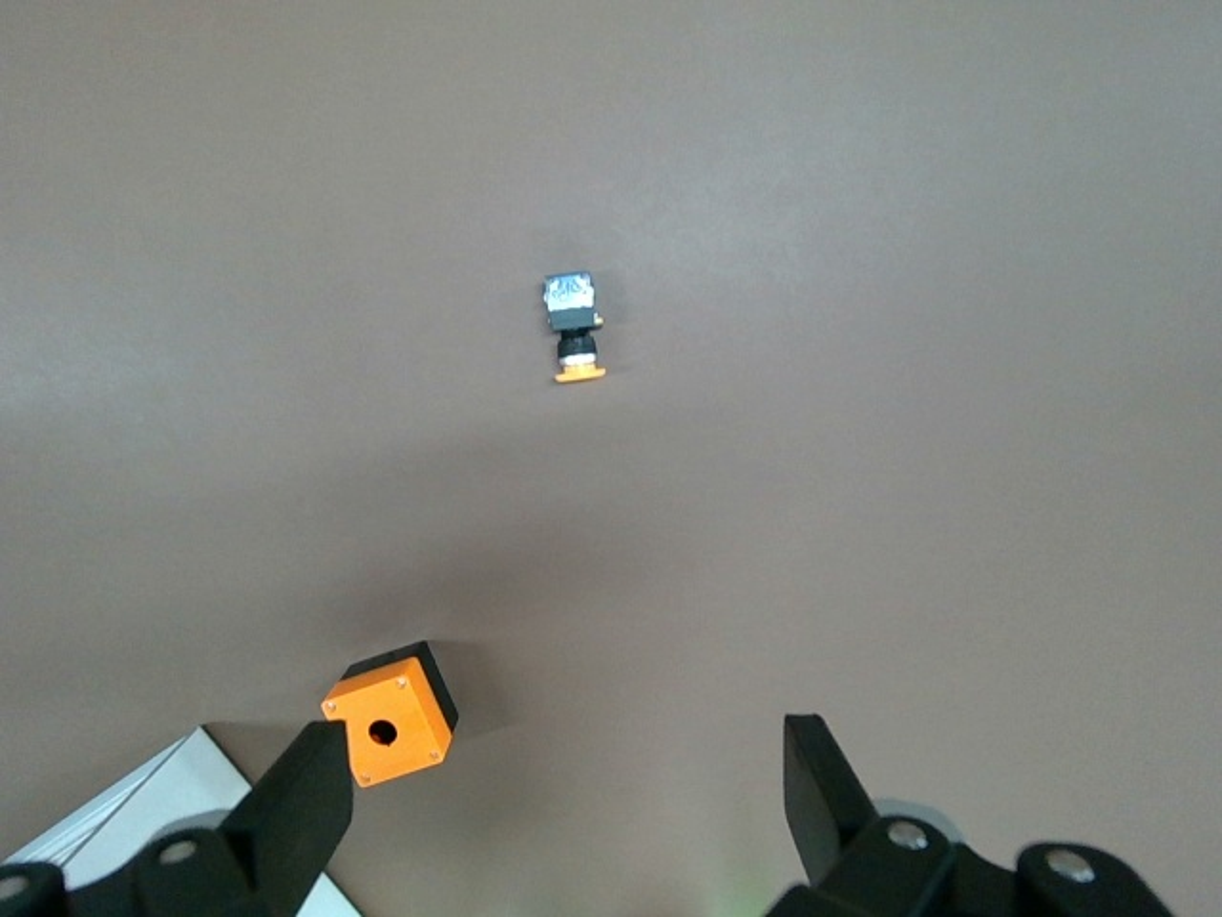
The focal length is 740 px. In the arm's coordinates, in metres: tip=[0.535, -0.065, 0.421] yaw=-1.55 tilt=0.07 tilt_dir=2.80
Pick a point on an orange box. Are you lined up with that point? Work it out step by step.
Orange box: pixel (392, 719)
Where the gripper would land: (609, 441)
Error right in the picture ≈ -0.165 m
Error up in the picture ≈ -0.203 m
Picture right, in the arm's axes = (cos(yaw), sin(yaw)) = (cos(-1.55), sin(-1.55)) = (0.021, -1.000)
Picture up, in the arm's axes = (-sin(yaw), cos(yaw)) = (1.000, 0.021)
Move = error right × picture right + error up × picture up = -0.165 × (0.021, -1.000) + (-0.203) × (1.000, 0.021) = (-0.206, 0.161) m
New position = tip + move = (0.535, -0.065) + (-0.206, 0.161) = (0.329, 0.096) m
Distance to move = √((-0.206)² + 0.161²) = 0.261 m
Lined up (within 0.02 m)? 0.261 ≥ 0.02, so no
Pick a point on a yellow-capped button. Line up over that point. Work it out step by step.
Yellow-capped button: pixel (571, 323)
Where the gripper would land: (609, 441)
Error right in the picture ≈ -0.026 m
Error up in the picture ≈ 0.091 m
Picture right, in the arm's axes = (cos(yaw), sin(yaw)) = (cos(-1.55), sin(-1.55)) = (0.021, -1.000)
Picture up, in the arm's axes = (-sin(yaw), cos(yaw)) = (1.000, 0.021)
Move = error right × picture right + error up × picture up = -0.026 × (0.021, -1.000) + 0.091 × (1.000, 0.021) = (0.090, 0.028) m
New position = tip + move = (0.535, -0.065) + (0.090, 0.028) = (0.625, -0.037) m
Distance to move = √(0.090² + 0.028²) = 0.094 m
Lined up before the move (within 0.02 m)? 0.094 ≥ 0.02, so no
